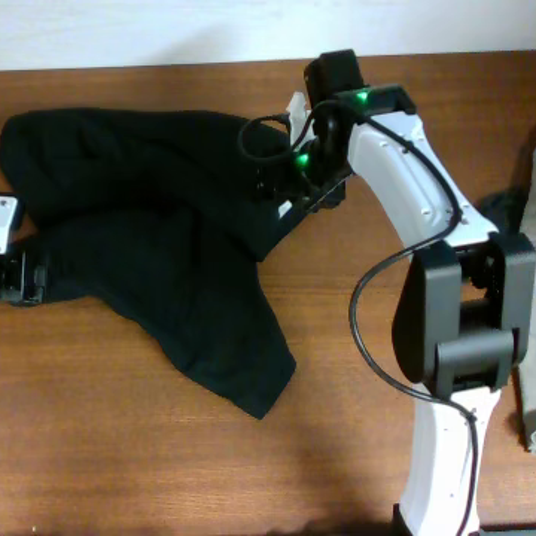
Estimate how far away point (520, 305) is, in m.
0.545
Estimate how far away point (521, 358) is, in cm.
56.6
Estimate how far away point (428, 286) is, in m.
0.528
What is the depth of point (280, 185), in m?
0.832
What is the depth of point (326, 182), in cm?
81.3
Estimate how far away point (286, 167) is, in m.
0.842
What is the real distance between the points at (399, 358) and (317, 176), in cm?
27.5
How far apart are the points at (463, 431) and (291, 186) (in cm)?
35.7
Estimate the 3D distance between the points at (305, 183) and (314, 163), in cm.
3.6
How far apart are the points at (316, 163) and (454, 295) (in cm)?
30.9
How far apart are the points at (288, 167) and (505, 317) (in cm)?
36.0
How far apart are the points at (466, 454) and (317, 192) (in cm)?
36.1
